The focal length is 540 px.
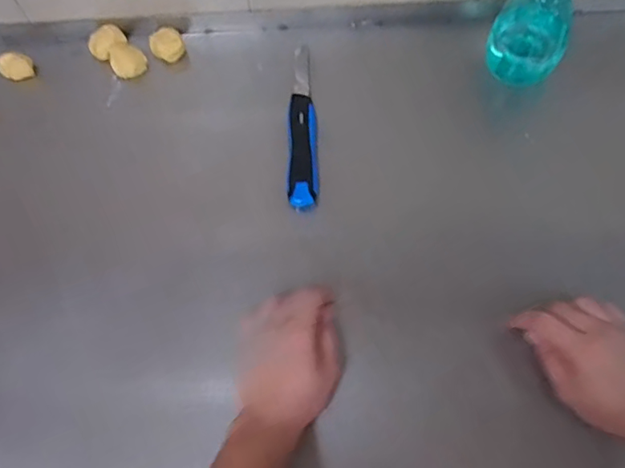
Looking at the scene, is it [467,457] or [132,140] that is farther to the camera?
[132,140]

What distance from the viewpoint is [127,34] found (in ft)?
2.426

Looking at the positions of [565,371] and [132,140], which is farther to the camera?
[132,140]

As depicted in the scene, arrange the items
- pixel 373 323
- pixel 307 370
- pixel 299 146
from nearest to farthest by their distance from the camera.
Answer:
pixel 307 370
pixel 373 323
pixel 299 146

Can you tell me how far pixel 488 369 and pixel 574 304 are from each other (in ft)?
0.337

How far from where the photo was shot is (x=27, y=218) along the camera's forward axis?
2.095ft

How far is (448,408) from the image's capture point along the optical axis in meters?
0.515

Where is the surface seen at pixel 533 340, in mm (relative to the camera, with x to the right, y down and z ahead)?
(214, 104, 518)

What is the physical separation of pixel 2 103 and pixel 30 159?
0.105 m

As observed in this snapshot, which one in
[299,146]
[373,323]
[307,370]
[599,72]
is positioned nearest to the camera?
[307,370]

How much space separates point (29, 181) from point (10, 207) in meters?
0.040

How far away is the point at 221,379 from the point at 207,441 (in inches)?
2.34

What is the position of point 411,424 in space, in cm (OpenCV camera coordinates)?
(9.4, 18.1, 50.8)

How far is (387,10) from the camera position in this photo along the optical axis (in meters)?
0.727

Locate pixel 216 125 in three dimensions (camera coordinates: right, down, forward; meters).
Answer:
(-0.124, -0.139, 0.688)

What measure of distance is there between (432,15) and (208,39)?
30.7cm

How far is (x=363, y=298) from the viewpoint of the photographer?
0.547 m

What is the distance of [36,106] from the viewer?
70.6 centimetres

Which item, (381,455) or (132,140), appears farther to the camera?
(132,140)

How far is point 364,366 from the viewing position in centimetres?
52.5

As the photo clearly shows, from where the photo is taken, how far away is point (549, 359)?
0.498 metres

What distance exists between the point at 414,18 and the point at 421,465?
56.3cm

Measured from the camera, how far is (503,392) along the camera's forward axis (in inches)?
20.40
